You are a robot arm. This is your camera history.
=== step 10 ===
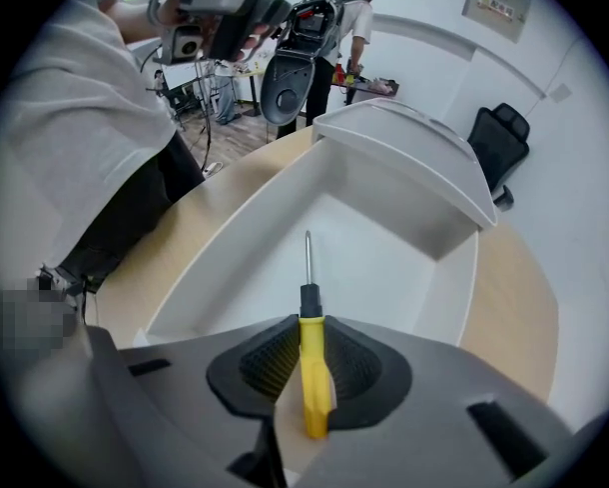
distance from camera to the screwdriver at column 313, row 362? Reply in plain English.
The depth is 9.6 centimeters.
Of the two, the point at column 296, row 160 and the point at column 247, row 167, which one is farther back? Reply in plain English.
That's the point at column 247, row 167.
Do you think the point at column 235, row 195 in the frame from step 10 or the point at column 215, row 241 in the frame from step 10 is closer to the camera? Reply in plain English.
The point at column 215, row 241 in the frame from step 10 is in front.
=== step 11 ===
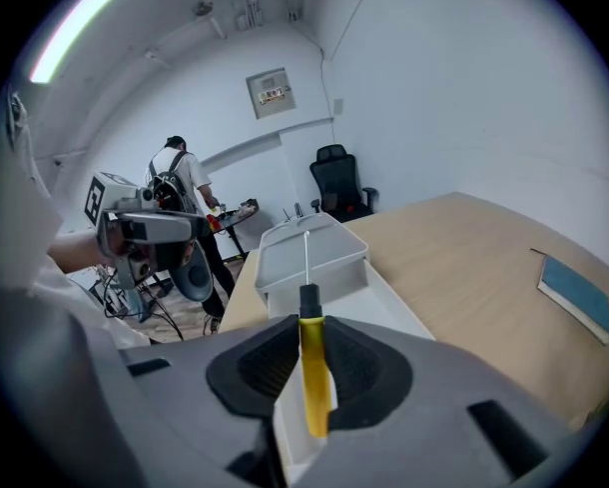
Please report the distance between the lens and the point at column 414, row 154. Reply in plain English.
About 69.5 centimeters from the camera.
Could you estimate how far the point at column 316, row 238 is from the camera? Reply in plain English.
The point at column 316, row 238 sits about 31.5 centimeters away.
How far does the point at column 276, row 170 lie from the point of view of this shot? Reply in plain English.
It's 171.7 centimeters away.
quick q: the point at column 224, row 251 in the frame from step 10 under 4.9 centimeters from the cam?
No
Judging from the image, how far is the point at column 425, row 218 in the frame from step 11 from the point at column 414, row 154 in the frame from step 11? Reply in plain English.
That's roughly 59.7 centimeters.
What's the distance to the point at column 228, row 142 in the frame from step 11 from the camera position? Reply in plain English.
Somewhere near 145.0 centimeters.
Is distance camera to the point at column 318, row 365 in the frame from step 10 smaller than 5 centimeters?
No
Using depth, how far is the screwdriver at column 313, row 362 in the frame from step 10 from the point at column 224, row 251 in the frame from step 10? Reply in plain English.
I'd say 10.4 centimeters.
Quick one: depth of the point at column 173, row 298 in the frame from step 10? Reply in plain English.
Roughly 7.6 centimeters from the viewpoint.
